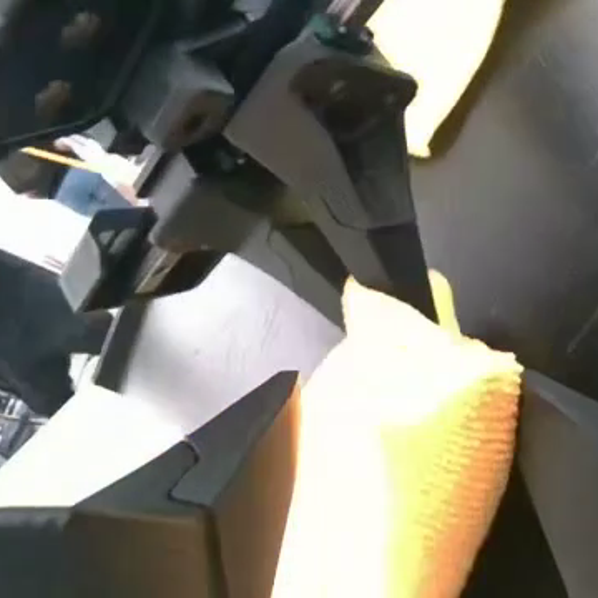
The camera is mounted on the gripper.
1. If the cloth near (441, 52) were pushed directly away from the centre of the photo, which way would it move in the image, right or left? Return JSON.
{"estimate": "right"}
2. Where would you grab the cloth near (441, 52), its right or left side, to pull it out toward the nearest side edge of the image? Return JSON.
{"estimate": "right"}
